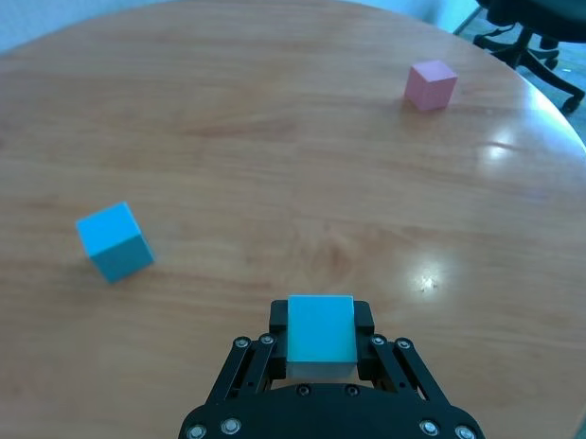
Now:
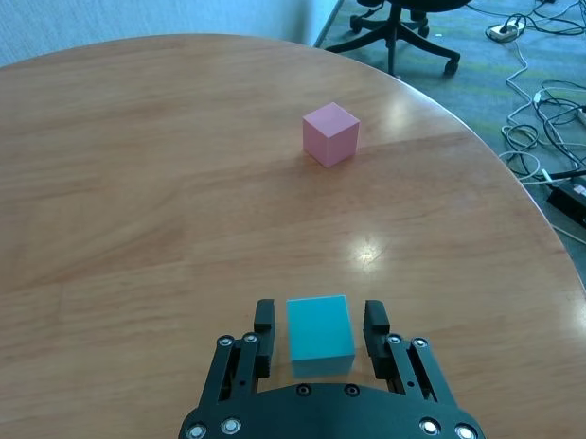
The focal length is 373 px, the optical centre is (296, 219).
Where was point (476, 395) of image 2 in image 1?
[495, 280]
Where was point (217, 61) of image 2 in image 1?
[348, 22]
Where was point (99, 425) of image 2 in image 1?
[215, 220]
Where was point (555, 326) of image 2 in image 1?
[581, 258]
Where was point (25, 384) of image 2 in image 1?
[172, 186]
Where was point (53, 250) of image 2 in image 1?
[202, 117]
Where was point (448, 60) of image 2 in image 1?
[570, 96]
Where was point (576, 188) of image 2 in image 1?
out of view
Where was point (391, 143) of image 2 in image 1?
[481, 106]
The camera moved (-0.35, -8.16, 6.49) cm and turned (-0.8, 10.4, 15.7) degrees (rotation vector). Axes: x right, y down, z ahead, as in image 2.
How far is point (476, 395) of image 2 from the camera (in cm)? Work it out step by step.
Same point in image 1: (495, 280)
Lens distortion: small
Without the rotation = (495, 280) rotated by (0.8, -10.4, -15.7) degrees = (423, 227)
Parallax in y = 227 - 395 = -168 px
Pixels from centre = 227 - 219 = 8 px
Depth = (focal length * move down - pixels from centre * move ahead) / parallax = (373 * (-8.16) - 8 * 6.49) / (-168) = (-3043.68 - 51.92) / (-168) = -3095.6 / (-168) = 18.4 cm
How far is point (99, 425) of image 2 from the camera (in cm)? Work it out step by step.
Same point in image 1: (215, 220)
Lens distortion: small
Without the rotation = (215, 220) rotated by (0.8, -10.4, -15.7) degrees = (144, 247)
Parallax in y = 247 - 425 = -178 px
Pixels from centre = 247 - 219 = 28 px
Depth = (focal length * move down - pixels from centre * move ahead) / parallax = (373 * (-8.16) - 28 * 6.49) / (-178) = (-3043.68 - 181.72) / (-178) = -3225.4 / (-178) = 18.1 cm
